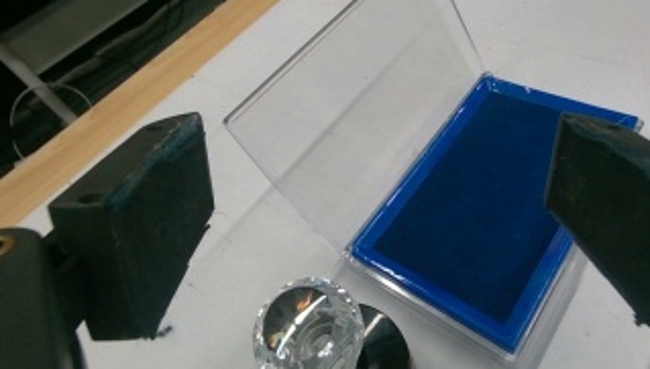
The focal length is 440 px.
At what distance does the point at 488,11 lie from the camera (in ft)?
1.02

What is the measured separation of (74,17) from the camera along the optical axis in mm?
1460

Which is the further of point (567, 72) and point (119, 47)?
point (119, 47)

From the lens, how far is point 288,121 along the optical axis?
7.39 inches

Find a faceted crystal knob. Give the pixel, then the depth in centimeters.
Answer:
(308, 337), 13.4 centimeters

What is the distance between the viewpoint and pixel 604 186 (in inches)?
3.27

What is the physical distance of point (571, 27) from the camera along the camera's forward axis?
0.28 metres

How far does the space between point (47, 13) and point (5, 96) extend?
288 mm

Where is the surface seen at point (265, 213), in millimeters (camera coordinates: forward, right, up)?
(258, -33, -16)

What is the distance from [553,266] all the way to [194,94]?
281mm

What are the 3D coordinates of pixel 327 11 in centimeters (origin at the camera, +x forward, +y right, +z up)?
(37.1, 0.2, 14.7)

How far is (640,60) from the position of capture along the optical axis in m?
0.24

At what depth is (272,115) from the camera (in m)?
0.18

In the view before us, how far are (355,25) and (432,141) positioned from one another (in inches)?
2.92

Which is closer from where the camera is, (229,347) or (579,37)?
(229,347)

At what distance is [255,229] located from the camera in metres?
0.25

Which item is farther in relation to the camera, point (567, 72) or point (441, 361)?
point (567, 72)

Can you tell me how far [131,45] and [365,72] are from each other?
1852 mm
